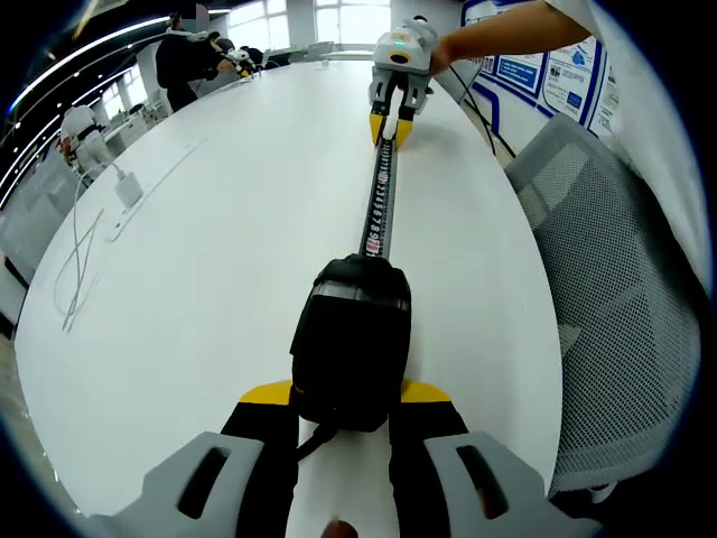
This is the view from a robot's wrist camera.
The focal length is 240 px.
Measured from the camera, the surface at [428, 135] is 350 millimetres away.
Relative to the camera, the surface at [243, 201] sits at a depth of 247 millimetres.
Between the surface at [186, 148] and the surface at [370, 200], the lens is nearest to the surface at [370, 200].
